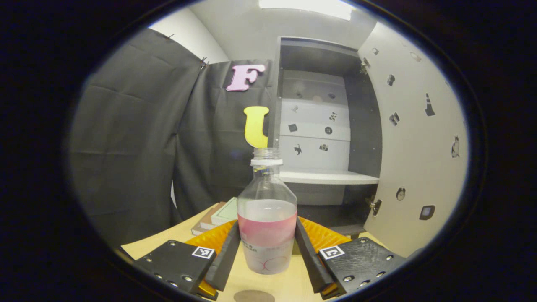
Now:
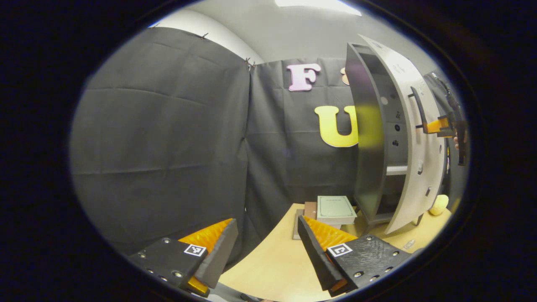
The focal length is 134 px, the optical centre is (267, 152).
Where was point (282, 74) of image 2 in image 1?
[226, 74]
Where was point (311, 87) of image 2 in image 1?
[249, 87]
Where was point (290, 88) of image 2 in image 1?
[228, 88]
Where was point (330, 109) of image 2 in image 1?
[260, 109]
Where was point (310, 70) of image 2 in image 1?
[253, 71]
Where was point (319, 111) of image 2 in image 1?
[248, 112]
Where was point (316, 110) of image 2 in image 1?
[246, 110]
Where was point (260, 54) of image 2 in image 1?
[226, 53]
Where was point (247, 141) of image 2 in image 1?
[178, 137]
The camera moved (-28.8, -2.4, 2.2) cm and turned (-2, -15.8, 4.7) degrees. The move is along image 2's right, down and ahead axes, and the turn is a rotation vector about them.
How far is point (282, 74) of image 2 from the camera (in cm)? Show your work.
Match in image 1: (226, 74)
Lens distortion: too large to triangulate
Depth ≈ 98.2 cm
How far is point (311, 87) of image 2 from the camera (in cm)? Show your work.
Match in image 1: (249, 87)
Lens distortion: too large to triangulate
Depth ≈ 89.5 cm
